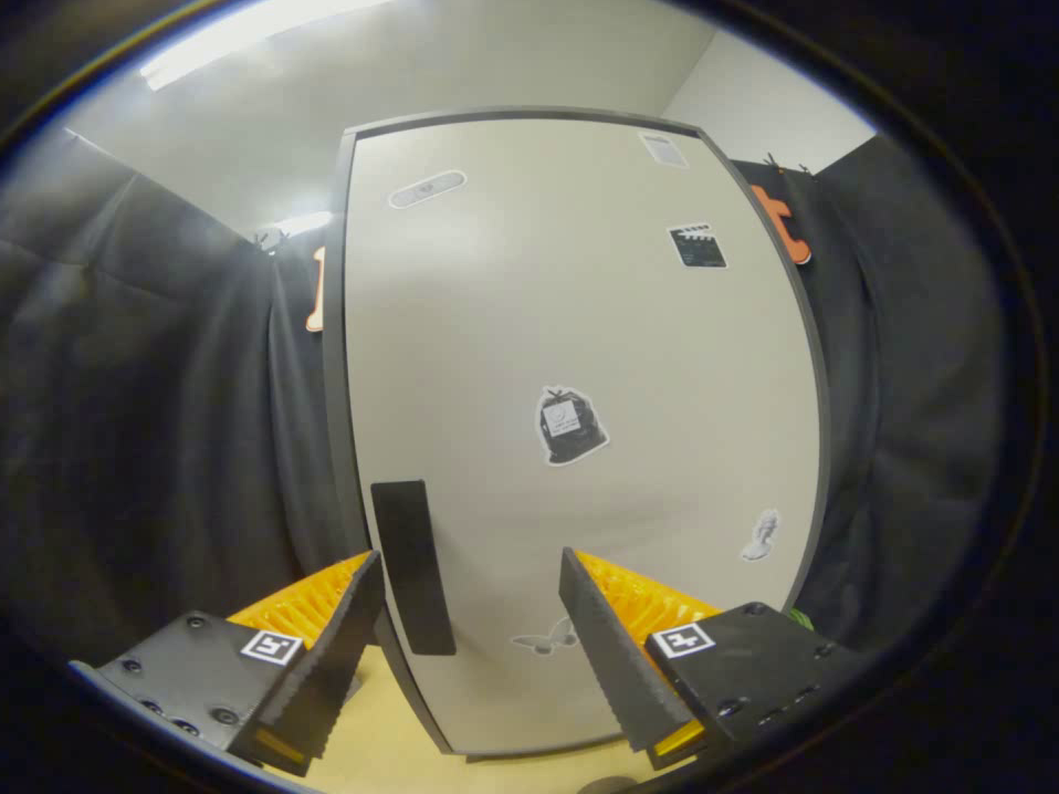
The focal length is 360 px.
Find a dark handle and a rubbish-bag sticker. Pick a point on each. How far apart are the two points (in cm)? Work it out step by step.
Dark handle: pixel (397, 497), depth ≈ 20.5 cm
Rubbish-bag sticker: pixel (569, 421), depth ≈ 20.0 cm
Difference across the image ≈ 11.2 cm
Depth difference = 20.5 - 20.0 = 0.5 cm
Straight-line distance = sqrt(difference across the image^2 + depth difference^2) = sqrt(11.2^2 + 0.5^2) = 11.2 cm
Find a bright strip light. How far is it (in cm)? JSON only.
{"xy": [294, 226], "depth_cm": 86.6}
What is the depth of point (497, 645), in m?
0.196
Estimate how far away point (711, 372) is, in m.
0.192
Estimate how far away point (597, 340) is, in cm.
20.0
